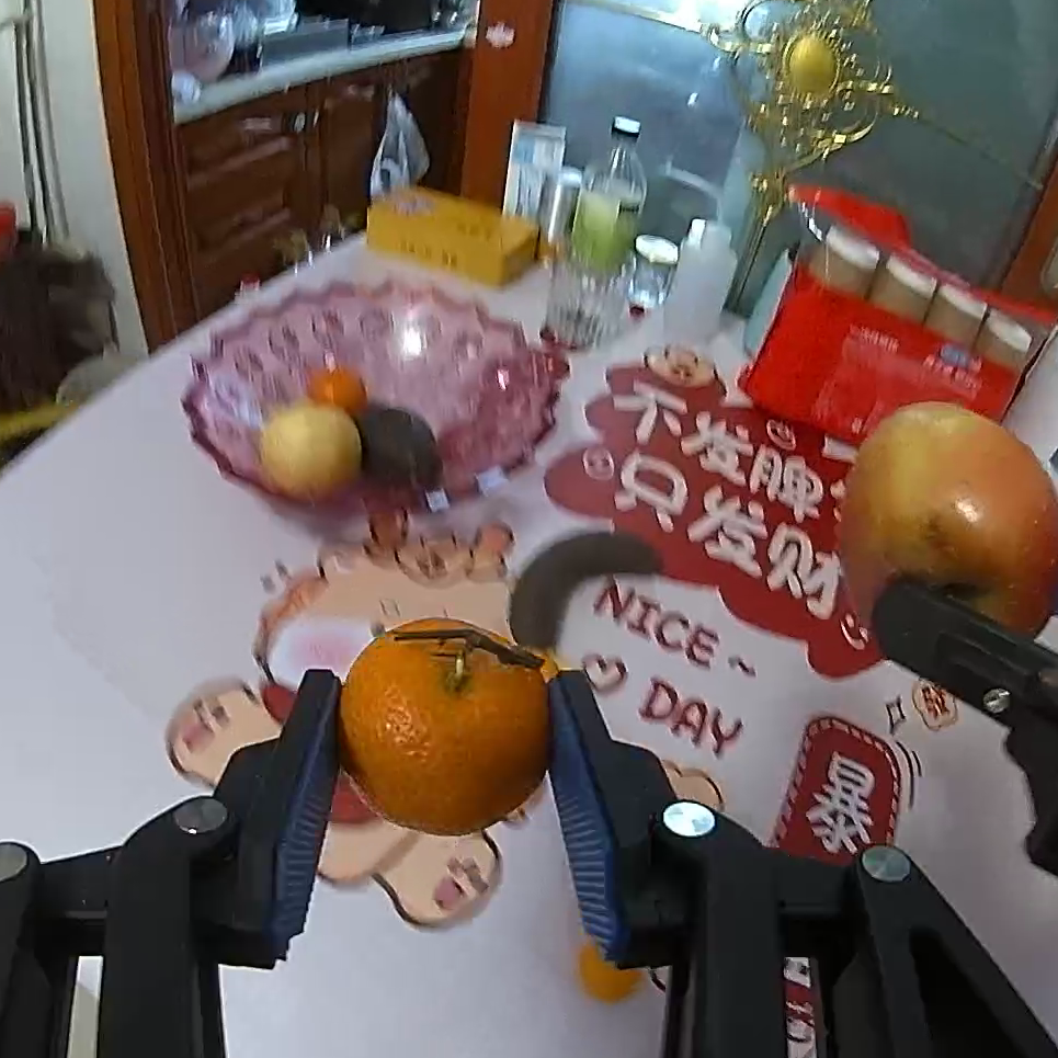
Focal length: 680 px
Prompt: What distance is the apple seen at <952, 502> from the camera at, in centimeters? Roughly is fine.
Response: Approx. 11 centimeters

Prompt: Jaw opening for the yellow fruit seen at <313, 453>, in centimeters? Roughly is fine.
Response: Approx. 7 centimeters

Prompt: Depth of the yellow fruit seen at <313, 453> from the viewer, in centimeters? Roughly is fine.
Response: Approx. 42 centimeters

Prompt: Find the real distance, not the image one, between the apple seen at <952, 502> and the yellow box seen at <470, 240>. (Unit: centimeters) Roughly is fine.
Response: Approx. 65 centimeters

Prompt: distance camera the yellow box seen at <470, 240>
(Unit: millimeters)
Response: Approx. 690 millimeters

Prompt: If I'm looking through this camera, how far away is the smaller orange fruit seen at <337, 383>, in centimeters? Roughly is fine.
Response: Approx. 53 centimeters

